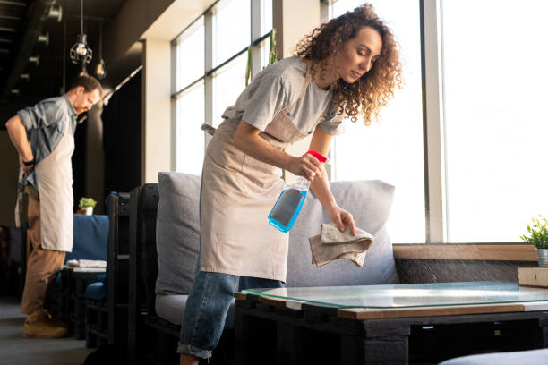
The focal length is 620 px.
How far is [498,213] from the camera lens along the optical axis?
2602 millimetres

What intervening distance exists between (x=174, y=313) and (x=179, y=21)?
4.66 m

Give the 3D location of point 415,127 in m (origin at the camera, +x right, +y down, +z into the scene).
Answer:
(0.72, -0.28, 3.15)

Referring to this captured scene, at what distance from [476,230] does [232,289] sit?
4.56ft

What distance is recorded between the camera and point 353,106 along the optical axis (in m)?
1.82

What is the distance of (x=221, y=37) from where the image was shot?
5.68 metres

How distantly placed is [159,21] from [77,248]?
2.74m

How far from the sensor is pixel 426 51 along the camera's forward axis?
2947 millimetres

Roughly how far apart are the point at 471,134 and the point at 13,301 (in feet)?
15.9

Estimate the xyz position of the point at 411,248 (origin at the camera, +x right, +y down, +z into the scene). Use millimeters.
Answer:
(564, 270, 2539)

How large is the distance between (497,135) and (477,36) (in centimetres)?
48

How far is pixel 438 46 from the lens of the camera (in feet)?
9.58

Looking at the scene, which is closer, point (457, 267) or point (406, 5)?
point (457, 267)

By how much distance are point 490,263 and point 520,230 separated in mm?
308

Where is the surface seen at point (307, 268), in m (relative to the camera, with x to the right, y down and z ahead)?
(0.13, 0.33, 2.38)

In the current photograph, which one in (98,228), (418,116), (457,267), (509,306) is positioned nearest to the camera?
(509,306)

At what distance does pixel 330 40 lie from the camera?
1681 mm

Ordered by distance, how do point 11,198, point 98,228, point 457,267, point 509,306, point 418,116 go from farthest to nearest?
point 11,198 → point 98,228 → point 418,116 → point 457,267 → point 509,306

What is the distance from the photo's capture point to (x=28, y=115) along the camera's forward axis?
3.57 m

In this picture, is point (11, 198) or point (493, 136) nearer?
point (493, 136)

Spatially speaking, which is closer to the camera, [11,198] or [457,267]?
[457,267]

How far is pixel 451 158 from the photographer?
2.83m

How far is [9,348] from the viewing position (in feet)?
10.5
